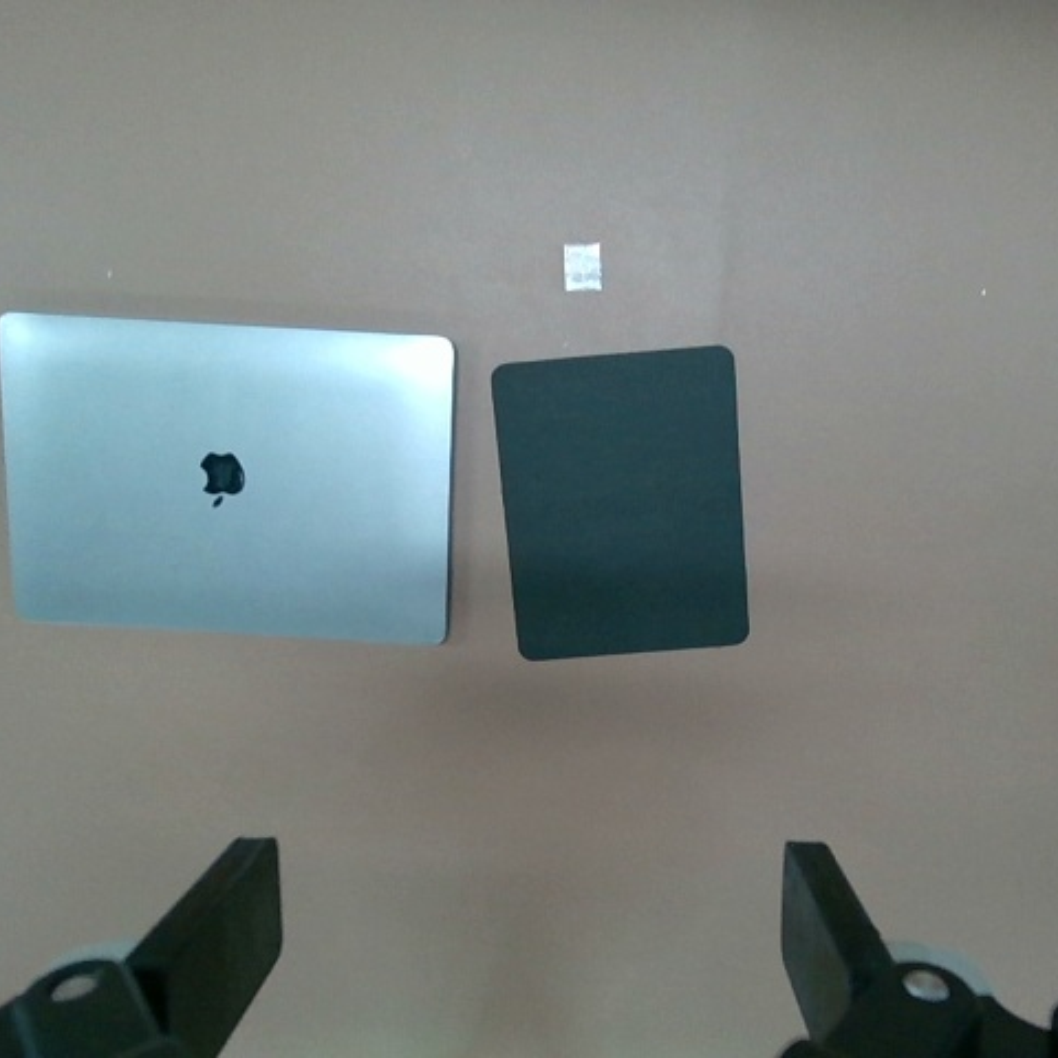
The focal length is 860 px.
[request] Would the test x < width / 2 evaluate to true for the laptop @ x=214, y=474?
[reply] yes
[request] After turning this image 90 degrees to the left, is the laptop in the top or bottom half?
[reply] bottom
